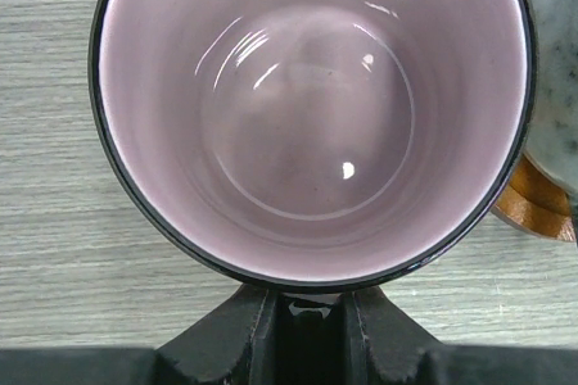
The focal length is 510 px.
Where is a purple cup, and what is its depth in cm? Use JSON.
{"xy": [312, 66], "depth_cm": 15.0}
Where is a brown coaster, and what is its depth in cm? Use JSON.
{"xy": [533, 203], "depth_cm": 20.7}
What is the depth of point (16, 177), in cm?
20.7
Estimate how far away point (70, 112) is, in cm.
20.8
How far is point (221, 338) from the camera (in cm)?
8.5
